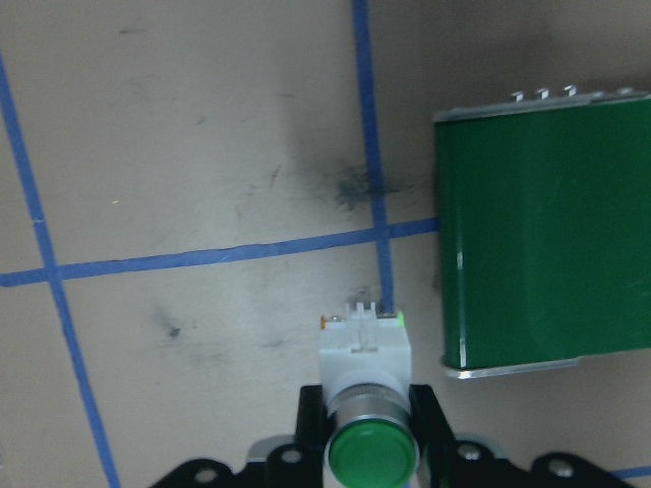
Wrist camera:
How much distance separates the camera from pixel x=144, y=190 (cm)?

33.2

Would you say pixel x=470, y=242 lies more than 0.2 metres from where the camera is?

yes

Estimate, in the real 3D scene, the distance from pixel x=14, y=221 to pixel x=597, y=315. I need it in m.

0.396

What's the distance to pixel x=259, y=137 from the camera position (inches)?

12.7

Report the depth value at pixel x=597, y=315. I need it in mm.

283

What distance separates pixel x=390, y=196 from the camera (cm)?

33.5

